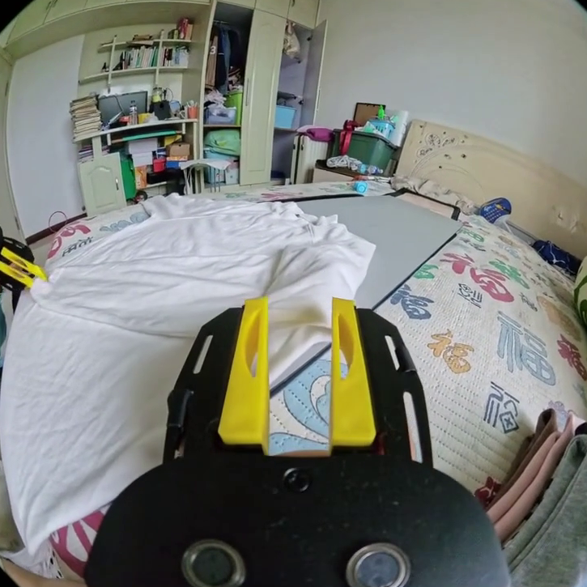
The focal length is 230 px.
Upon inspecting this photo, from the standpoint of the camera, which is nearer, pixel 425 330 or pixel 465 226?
pixel 425 330

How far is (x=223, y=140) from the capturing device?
9.948 feet

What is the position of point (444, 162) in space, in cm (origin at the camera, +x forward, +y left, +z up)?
(205.3, -174.6, 155.2)

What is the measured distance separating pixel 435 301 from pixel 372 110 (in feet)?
10.964

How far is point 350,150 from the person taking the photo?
2577mm

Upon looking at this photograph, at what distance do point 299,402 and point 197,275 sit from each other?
33.4cm

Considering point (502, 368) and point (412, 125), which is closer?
point (502, 368)

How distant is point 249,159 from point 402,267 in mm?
3673

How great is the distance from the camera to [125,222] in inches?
30.21

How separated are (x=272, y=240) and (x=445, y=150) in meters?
2.769

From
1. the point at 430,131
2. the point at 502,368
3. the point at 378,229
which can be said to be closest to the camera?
the point at 502,368

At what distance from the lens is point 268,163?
3616mm

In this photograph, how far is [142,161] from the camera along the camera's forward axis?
2664 millimetres

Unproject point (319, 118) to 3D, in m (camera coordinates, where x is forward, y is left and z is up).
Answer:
(3.111, -0.400, 2.878)

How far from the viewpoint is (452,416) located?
25.2cm

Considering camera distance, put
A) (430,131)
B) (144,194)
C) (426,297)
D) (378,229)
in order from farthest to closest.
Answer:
(144,194)
(430,131)
(378,229)
(426,297)

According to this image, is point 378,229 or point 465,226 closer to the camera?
point 378,229

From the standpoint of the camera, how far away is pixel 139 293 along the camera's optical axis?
15.60 inches

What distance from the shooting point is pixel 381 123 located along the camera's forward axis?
226.6 cm

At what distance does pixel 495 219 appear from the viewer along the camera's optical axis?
1691mm

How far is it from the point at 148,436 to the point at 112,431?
52 mm

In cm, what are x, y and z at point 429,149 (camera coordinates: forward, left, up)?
(214.4, -162.2, 176.2)

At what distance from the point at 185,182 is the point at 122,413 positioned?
3.389 metres
